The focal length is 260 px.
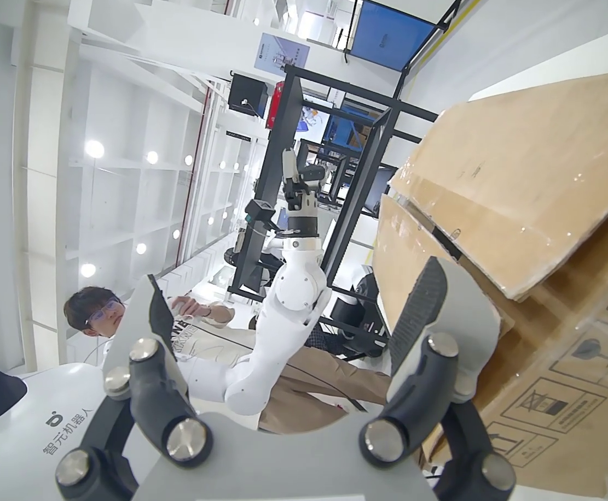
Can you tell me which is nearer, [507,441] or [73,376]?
[507,441]

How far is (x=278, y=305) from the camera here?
0.500 m

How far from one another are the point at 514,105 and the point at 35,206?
4878 mm

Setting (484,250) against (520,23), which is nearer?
(484,250)

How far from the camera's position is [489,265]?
14.6 centimetres

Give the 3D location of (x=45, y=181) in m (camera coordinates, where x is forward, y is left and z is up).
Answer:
(3.244, 3.380, 0.889)

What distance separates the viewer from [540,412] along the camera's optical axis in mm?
140

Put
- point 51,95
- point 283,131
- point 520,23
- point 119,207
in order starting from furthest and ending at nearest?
point 119,207 → point 51,95 → point 520,23 → point 283,131

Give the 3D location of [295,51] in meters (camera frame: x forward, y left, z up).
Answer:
(3.469, 0.116, 2.671)

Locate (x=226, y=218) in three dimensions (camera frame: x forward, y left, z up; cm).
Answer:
(666.7, 197.6, 71.0)

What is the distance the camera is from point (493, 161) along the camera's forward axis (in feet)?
0.607

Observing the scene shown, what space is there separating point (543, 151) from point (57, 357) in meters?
5.296

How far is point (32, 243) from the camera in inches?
133.24

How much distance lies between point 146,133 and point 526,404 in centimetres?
608.3

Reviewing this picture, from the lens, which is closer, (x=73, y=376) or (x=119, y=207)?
(x=73, y=376)

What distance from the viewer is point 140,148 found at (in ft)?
15.949

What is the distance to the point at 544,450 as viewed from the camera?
0.152 m

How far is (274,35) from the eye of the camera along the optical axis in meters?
3.443

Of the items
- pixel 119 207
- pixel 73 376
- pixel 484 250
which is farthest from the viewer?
pixel 119 207

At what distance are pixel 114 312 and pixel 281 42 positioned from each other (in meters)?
3.932

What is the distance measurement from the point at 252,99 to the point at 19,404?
390.2cm

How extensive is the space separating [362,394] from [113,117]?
5330 millimetres

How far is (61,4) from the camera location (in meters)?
2.940
